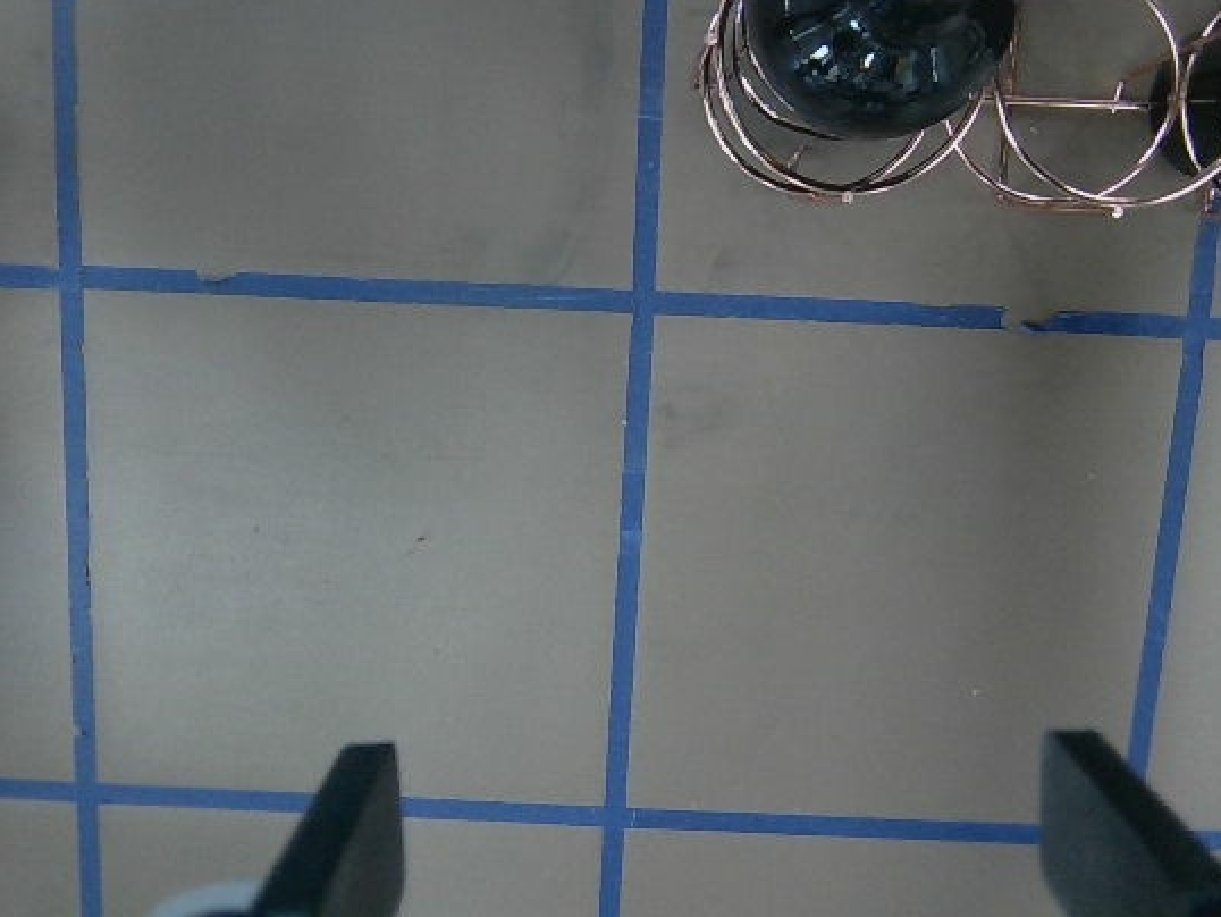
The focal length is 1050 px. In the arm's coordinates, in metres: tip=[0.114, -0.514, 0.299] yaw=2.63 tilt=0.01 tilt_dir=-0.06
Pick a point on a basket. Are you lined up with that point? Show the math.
Basket: at (1088, 144)
Going straight down, the gripper lands at: (674, 439)
Error right in the picture ≈ 0.175 m
Error up in the picture ≈ 0.122 m
Picture right, in the arm's axes = (cos(yaw), sin(yaw)) = (cos(2.63), sin(2.63)) = (-0.872, 0.490)
Picture up, in the arm's axes = (-sin(yaw), cos(yaw)) = (-0.490, -0.872)
Move = error right * picture right + error up * picture up = 0.175 * (-0.872, 0.490) + 0.122 * (-0.490, -0.872) = (-0.212, -0.021) m
Goal = tip + move = (0.114, -0.514) + (-0.212, -0.021) = (-0.098, -0.535) m
Length of the move = sqrt((-0.212)^2 + (-0.021)^2) = 0.213 m
Lined up (within 0.02 m)? 0.213 >= 0.02, so no
